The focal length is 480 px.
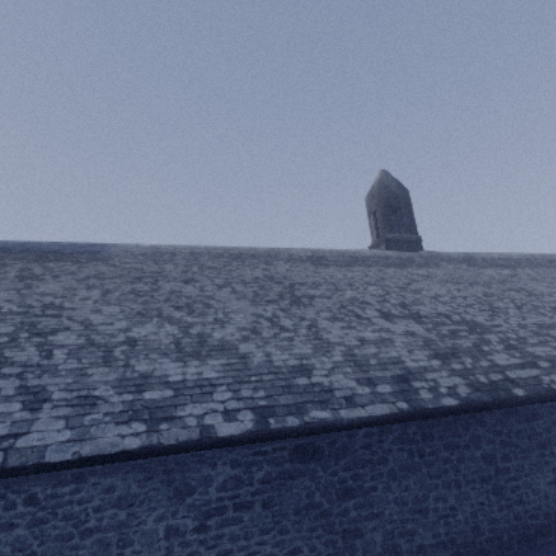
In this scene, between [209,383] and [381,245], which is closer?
[209,383]

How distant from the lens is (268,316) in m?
13.1

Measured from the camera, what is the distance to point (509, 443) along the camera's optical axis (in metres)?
10.8

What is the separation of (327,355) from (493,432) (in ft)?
13.4

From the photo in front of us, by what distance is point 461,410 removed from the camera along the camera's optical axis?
10518 millimetres

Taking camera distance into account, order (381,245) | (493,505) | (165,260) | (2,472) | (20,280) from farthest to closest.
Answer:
(381,245) → (165,260) → (20,280) → (493,505) → (2,472)

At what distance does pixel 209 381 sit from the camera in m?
10.4

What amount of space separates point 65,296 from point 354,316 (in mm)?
7530

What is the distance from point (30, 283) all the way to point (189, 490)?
7.42m

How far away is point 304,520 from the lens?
9166mm

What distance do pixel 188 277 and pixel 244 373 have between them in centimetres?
503

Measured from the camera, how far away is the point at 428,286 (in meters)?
16.9

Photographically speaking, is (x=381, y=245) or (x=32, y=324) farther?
(x=381, y=245)

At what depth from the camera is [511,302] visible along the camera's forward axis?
1643 centimetres

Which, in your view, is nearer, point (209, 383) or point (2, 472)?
point (2, 472)

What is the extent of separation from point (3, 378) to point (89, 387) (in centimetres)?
155

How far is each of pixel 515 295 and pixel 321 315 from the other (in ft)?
27.3

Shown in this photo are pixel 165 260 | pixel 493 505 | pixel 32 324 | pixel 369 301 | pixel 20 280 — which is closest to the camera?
pixel 493 505

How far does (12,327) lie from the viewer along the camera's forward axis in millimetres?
11381

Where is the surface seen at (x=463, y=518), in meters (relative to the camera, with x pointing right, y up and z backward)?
(3.79, -4.83, -9.98)

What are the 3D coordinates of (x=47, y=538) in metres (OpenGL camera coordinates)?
(-3.37, -3.85, -8.12)

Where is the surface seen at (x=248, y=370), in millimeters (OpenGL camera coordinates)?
(-566, -1973, -10875)

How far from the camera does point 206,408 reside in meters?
9.67
